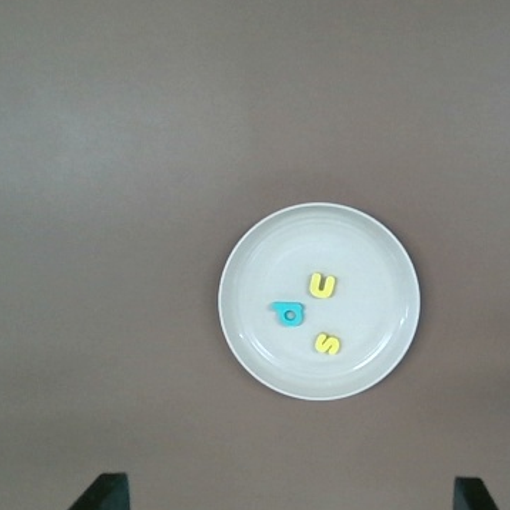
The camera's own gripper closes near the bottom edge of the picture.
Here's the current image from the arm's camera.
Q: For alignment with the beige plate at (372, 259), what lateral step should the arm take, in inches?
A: Right: 2.1 inches
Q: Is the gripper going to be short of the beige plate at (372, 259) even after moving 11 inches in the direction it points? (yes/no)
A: Yes
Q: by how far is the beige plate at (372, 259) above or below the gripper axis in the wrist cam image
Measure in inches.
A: Up: 1.7 inches
